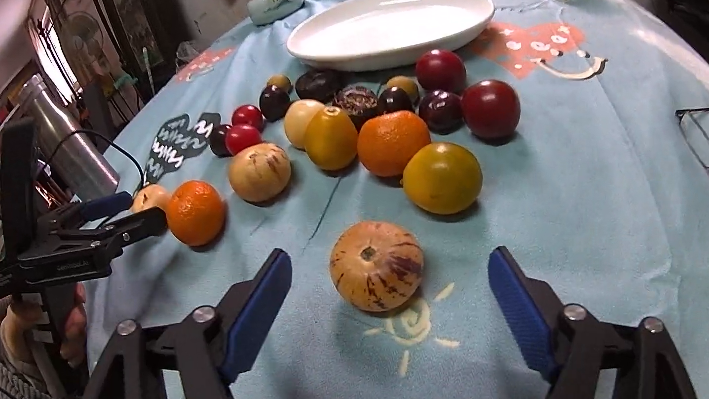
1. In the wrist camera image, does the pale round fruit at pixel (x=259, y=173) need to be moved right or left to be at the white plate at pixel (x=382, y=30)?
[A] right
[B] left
A
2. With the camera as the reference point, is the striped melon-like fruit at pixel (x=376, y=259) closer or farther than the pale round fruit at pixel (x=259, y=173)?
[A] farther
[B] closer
B
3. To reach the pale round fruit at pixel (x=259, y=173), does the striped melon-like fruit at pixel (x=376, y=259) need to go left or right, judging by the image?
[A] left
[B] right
A
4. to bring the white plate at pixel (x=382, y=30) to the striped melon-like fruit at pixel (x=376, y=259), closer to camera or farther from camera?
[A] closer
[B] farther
A
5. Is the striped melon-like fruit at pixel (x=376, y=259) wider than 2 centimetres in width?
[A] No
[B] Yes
B
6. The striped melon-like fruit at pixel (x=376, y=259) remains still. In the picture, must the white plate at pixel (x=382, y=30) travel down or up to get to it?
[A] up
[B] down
B
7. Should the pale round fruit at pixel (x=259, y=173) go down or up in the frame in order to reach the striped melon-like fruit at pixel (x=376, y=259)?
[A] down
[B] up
A
